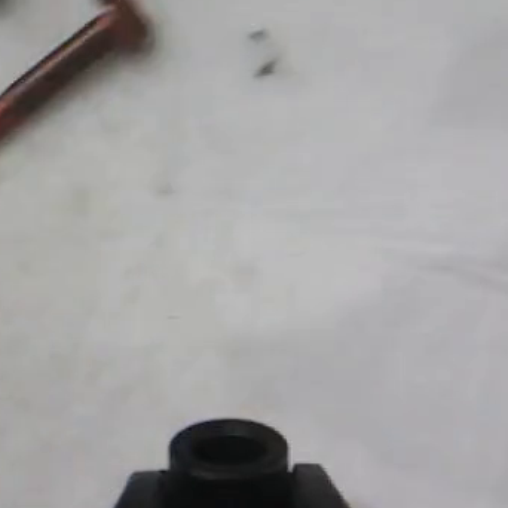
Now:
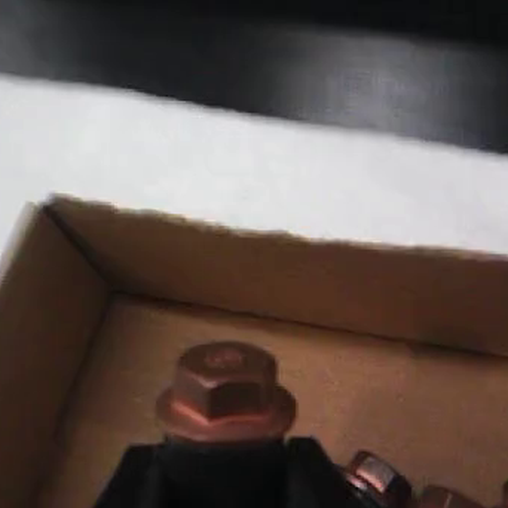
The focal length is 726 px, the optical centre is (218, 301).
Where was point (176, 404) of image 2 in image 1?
moved
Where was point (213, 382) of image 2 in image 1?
moved
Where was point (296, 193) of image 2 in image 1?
out of view
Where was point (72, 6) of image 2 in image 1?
out of view
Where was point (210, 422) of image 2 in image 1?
moved
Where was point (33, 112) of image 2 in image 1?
out of view
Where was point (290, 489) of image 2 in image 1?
on the gripper
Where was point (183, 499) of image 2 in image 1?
on the gripper
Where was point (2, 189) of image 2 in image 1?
out of view
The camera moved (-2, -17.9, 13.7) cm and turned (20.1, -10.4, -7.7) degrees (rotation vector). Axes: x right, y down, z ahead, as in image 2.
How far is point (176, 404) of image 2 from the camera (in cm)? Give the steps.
Same point in image 1: it moved, so can't triangulate
Depth by eye ≈ 10.5 cm
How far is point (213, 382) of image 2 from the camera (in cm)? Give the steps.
Same point in image 1: it moved, so can't triangulate
Depth by eye ≈ 9.9 cm
